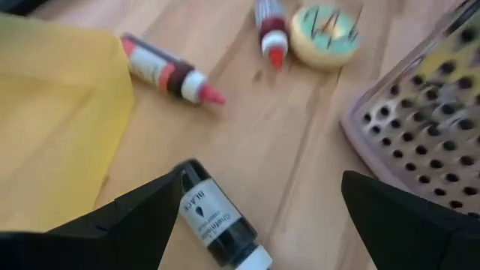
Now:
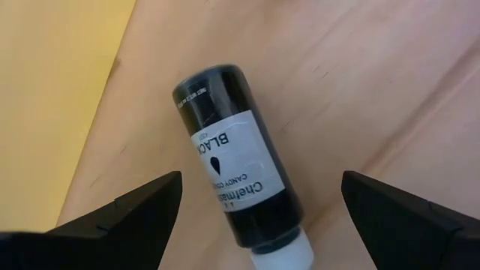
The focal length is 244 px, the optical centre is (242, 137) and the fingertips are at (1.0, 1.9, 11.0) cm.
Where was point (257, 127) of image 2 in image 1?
[217, 186]
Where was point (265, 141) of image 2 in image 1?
[224, 193]
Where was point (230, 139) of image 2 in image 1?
[204, 193]
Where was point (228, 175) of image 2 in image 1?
[209, 214]
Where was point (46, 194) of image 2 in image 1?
out of view
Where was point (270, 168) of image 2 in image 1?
[231, 206]
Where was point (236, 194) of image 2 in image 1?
[216, 224]
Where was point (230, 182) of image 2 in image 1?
[211, 218]
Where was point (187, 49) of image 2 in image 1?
[157, 162]
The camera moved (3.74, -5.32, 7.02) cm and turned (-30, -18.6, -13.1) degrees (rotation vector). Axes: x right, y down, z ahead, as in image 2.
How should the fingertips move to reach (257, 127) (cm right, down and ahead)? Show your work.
Match in image 1: (217, 186)
Lens distortion: small
Without the rotation = (217, 186) rotated by (30, 18.6, 13.1) degrees = (303, 57)
Disparity in y = 57 − 127 = -70 px
Pixels from centre = 57 − 137 = -80 px
Depth = (focal length × move down − pixels from centre × move ahead) ÷ disparity = (244 × (-5.32) − (-80) × 7.02) ÷ (-70) = (-1298.08 − (-561.6)) ÷ (-70) = -736.48 ÷ (-70) = 10.5 cm
Right of the camera = (x − centre x) × depth ÷ focal length = (257 − 242) × 10.5 ÷ 244 = 0.6 cm
Down from the camera = (y − centre y) × depth ÷ focal length = (127 − 137) × 10.5 ÷ 244 = -0.4 cm
From the fingertips = (right, down, depth) − fingertips = (0.6, -0.4, 10.5) − (1.0, 1.9, 11.0) = (-0.4, -2.3, -0.5) cm
Would the fingertips close on that exact spot? no
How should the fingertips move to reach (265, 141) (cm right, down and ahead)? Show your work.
Match in image 1: (224, 193)
Lens distortion: small
Without the rotation = (224, 193) rotated by (30, 18.6, 13.1) degrees = (309, 66)
Disparity in y = 66 − 141 = -75 px
Pixels from centre = 66 − 137 = -71 px
Depth = (focal length × move down − pixels from centre × move ahead) ÷ disparity = (244 × (-5.32) − (-71) × 7.02) ÷ (-75) = (-1298.08 − (-498.42)) ÷ (-75) = -799.66 ÷ (-75) = 10.7 cm
Right of the camera = (x − centre x) × depth ÷ focal length = (265 − 242) × 10.7 ÷ 244 = 1.0 cm
Down from the camera = (y − centre y) × depth ÷ focal length = (141 − 137) × 10.7 ÷ 244 = 0.2 cm
From the fingertips = (right, down, depth) − fingertips = (1.0, 0.2, 10.7) − (1.0, 1.9, 11.0) = (0.0, -1.7, -0.3) cm
Would the fingertips close on that exact spot? maybe
